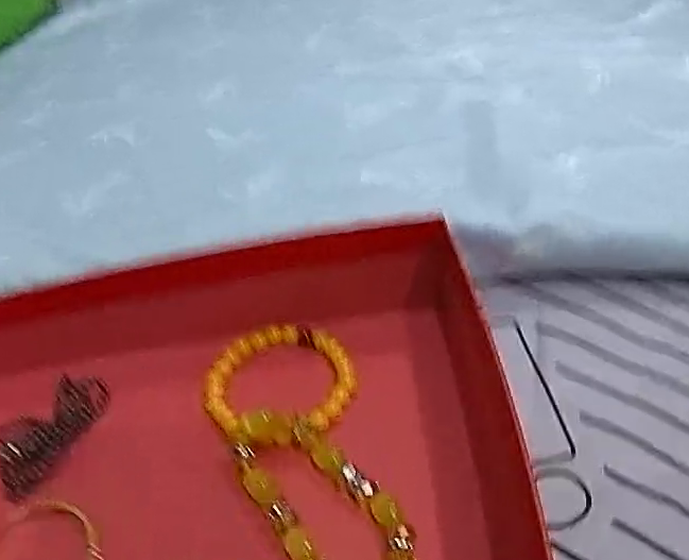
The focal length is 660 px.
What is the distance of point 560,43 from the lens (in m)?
0.48

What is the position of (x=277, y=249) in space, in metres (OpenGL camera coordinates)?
(-0.027, 0.013, -0.272)

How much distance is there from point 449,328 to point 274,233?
9.1 cm

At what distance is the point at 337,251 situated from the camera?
275 mm

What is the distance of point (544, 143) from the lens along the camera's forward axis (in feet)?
1.12

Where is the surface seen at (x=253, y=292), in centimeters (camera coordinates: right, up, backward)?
(-3.9, -0.6, -28.2)

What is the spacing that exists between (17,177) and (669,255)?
0.39 m

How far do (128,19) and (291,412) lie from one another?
2.123ft

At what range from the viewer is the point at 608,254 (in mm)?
283

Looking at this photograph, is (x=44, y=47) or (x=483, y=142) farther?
(x=44, y=47)

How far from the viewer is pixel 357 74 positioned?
448 mm

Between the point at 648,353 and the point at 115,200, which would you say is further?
the point at 115,200

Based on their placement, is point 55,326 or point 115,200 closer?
point 55,326

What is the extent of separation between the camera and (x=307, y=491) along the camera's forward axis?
224 millimetres

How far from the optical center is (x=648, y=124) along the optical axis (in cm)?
36.2

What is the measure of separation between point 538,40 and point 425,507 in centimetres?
40.1

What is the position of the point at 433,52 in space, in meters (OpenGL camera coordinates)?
(0.073, 0.170, -0.471)

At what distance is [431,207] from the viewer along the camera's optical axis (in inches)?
11.94

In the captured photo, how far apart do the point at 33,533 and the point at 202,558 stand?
0.07 meters

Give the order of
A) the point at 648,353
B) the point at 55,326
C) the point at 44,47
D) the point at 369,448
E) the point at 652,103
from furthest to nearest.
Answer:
the point at 44,47, the point at 652,103, the point at 55,326, the point at 648,353, the point at 369,448

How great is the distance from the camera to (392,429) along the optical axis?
0.24m

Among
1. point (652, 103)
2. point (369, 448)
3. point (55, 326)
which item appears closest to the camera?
point (369, 448)

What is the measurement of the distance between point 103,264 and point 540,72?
1.027ft
